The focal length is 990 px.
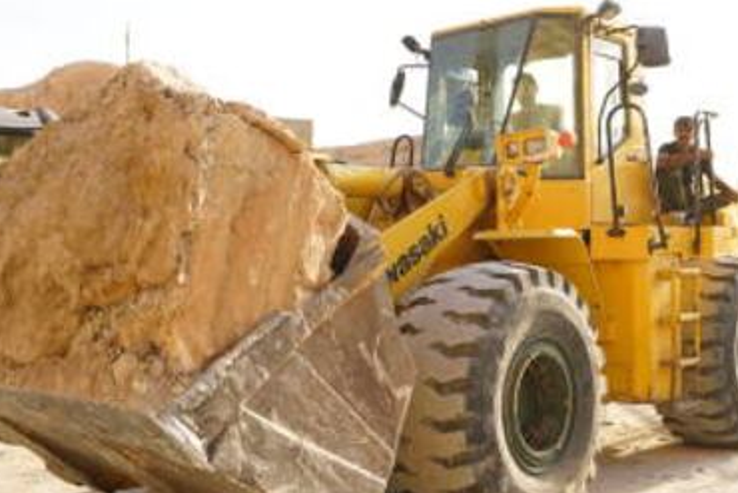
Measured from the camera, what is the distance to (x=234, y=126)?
3.45 meters

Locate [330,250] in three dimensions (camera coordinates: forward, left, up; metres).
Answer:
(3.73, 0.15, -0.01)

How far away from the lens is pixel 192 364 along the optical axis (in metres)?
3.17

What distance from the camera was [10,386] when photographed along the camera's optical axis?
3.33 meters

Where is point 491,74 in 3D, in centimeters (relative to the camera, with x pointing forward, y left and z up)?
(631, -77, 109)

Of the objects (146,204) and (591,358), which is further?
(591,358)

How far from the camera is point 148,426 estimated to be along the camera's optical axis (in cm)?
292

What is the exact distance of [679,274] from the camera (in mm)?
6445

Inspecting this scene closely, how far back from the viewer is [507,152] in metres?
5.75

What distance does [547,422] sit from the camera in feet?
16.4

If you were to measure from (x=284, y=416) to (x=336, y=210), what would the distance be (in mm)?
825

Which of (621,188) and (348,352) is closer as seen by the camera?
(348,352)

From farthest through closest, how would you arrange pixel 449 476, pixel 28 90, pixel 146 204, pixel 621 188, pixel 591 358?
1. pixel 28 90
2. pixel 621 188
3. pixel 591 358
4. pixel 449 476
5. pixel 146 204

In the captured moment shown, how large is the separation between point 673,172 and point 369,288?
3825 millimetres

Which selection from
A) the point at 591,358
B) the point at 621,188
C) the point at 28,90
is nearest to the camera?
the point at 591,358

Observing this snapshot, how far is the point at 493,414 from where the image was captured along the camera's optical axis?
433 cm

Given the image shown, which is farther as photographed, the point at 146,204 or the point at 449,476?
the point at 449,476

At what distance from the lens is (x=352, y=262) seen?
377 centimetres

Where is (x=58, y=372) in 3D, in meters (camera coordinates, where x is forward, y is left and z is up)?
(3.31, 1.05, -0.42)

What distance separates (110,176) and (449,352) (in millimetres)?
1686

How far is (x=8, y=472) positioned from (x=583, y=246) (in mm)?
3977

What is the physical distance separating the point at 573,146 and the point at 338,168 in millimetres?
1463

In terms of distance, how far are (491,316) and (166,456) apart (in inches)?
71.2
